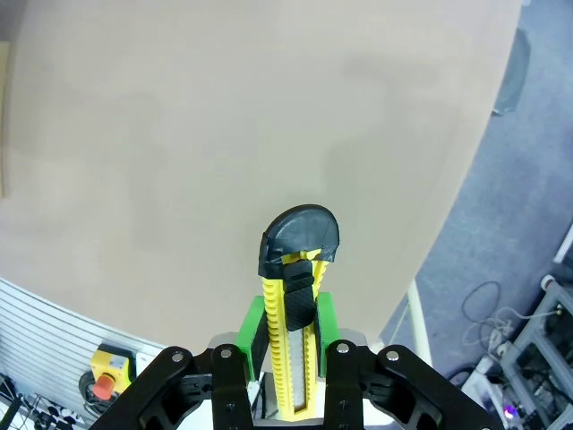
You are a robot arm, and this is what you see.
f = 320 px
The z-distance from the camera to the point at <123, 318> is 340 millimetres.
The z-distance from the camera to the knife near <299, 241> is 122 millimetres.
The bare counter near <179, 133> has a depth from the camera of 254 millimetres.
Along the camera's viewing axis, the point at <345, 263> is 307 millimetres out.
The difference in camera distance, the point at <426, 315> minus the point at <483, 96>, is 1242 millimetres.
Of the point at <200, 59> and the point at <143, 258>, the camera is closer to the point at <200, 59>.
